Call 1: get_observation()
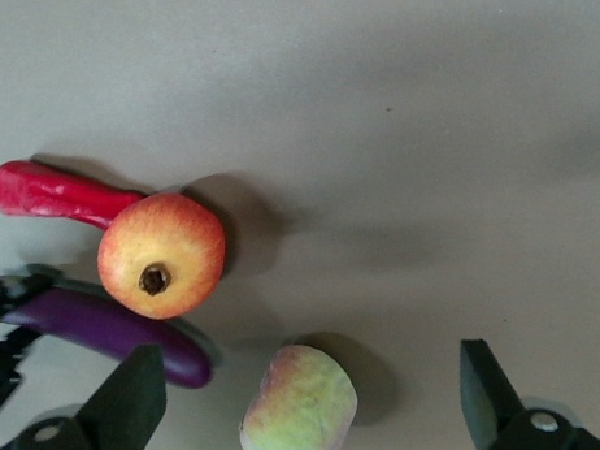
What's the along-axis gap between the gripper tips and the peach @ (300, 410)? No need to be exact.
13 cm
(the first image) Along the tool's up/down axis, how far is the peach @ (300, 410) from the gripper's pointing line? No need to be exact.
down by 11 cm
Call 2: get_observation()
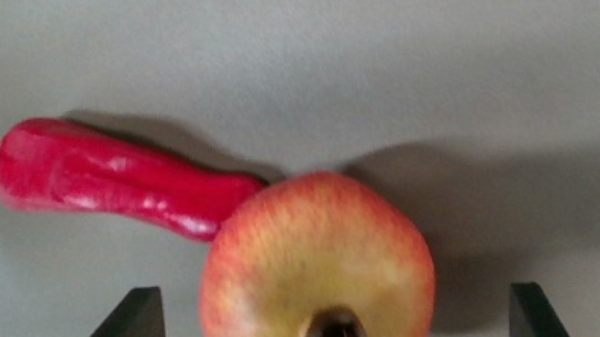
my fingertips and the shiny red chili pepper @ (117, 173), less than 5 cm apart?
no
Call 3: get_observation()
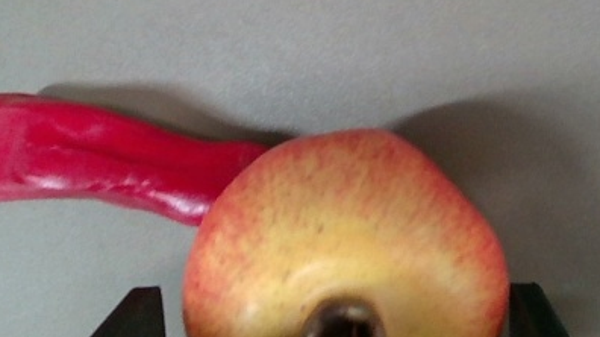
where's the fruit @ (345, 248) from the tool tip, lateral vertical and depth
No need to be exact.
right by 0 cm; up by 3 cm; back by 5 cm
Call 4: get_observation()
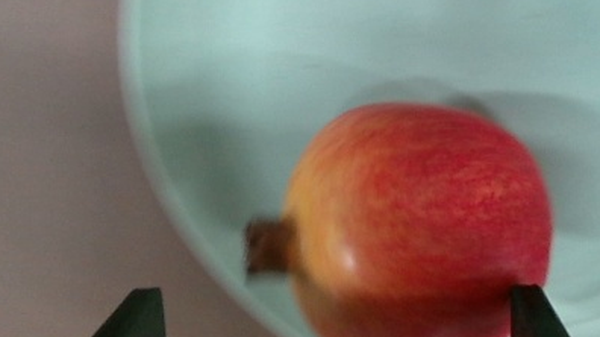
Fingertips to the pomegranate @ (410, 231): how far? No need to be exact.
4 cm
